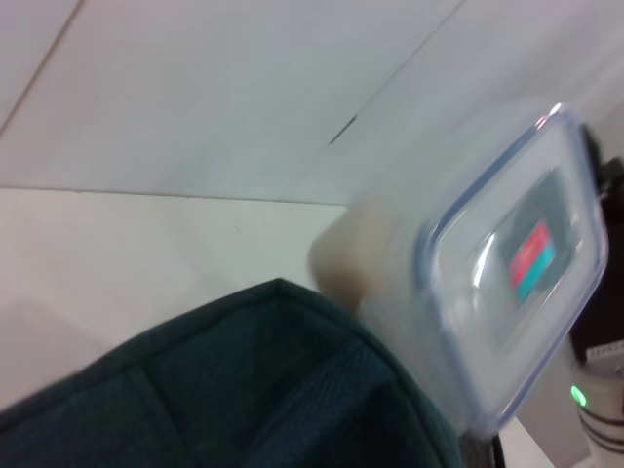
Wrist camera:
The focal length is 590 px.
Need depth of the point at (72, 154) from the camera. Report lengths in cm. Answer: 45.8 cm.
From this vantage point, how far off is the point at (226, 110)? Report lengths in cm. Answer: 52.4 cm.
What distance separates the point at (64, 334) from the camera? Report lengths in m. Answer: 0.397 m.
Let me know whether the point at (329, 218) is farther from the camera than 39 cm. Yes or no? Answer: Yes.
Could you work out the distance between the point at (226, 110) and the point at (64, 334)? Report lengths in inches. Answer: 9.3 in.
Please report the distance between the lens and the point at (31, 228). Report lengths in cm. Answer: 43.9 cm.
